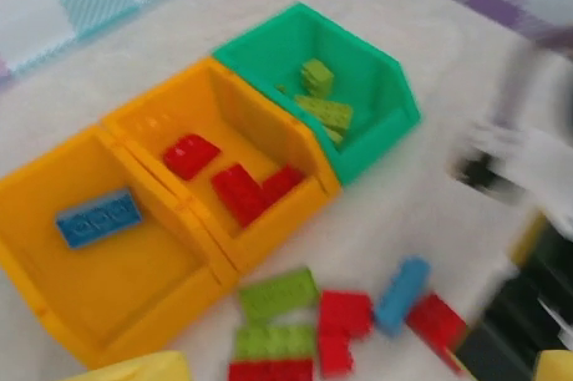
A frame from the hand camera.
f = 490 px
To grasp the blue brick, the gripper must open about 35mm.
